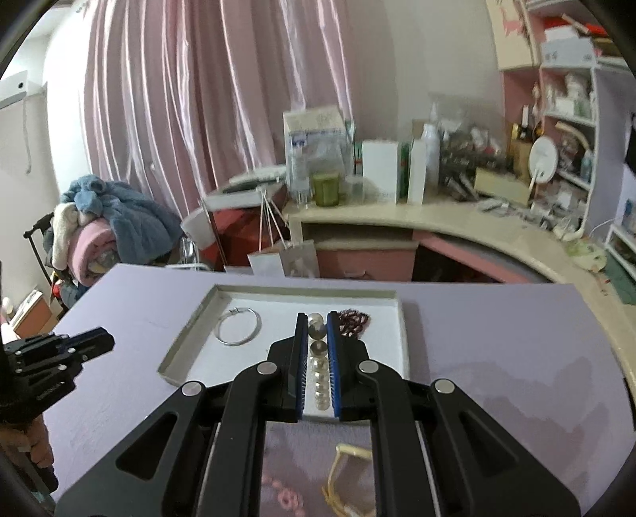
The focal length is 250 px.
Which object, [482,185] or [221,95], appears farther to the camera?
[221,95]

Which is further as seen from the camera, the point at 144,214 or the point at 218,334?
the point at 144,214

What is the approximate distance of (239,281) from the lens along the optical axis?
1.431 feet

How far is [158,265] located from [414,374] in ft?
3.90

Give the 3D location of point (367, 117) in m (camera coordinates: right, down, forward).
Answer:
(0.201, -0.564, 0.850)

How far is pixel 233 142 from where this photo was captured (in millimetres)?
947

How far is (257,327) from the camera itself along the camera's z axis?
0.33 metres

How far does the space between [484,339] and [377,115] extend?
2.943 feet

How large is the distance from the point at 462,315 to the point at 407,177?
0.51m

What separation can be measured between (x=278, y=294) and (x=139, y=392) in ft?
0.87

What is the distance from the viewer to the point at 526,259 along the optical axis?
1.393ft

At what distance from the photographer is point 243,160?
3.249 feet

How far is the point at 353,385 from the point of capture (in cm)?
6.9

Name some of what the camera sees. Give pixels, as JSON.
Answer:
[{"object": "pearl necklace", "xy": [319, 374]}]

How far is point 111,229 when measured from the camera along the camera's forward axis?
0.75 metres

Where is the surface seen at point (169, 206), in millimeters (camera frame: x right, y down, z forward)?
(-791, -278, 1115)

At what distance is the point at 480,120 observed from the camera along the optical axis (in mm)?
719
